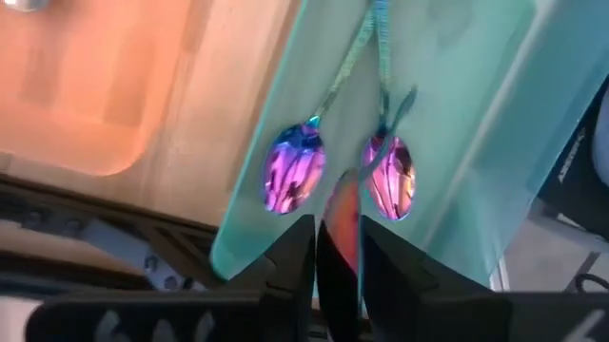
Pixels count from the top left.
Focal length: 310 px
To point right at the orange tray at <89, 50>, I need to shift 139 mm left and 62 mm up.
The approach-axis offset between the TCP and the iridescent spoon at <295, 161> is 93 mm.
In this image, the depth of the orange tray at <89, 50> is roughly 180 mm.
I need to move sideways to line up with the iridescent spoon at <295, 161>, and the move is 18 mm left.
